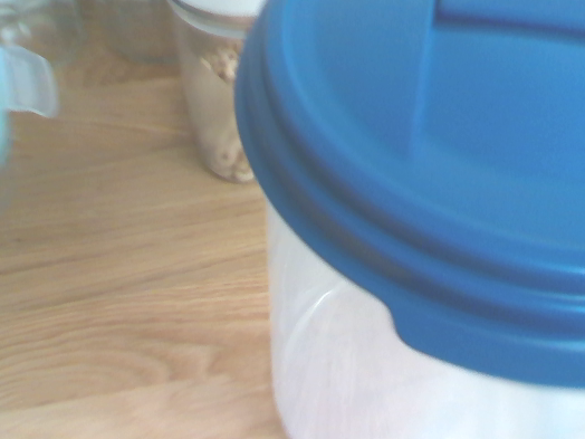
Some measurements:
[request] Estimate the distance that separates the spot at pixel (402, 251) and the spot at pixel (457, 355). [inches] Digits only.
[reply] 1
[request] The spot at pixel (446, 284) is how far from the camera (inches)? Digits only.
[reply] 5
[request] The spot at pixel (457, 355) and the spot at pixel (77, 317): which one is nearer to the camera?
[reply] spot at pixel (457, 355)
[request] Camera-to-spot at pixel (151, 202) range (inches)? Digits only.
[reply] 15
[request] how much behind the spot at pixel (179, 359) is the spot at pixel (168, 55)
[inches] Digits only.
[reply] 4
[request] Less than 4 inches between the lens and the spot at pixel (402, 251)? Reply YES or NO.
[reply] NO
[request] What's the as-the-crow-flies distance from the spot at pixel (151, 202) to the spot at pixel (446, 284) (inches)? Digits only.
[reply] 11
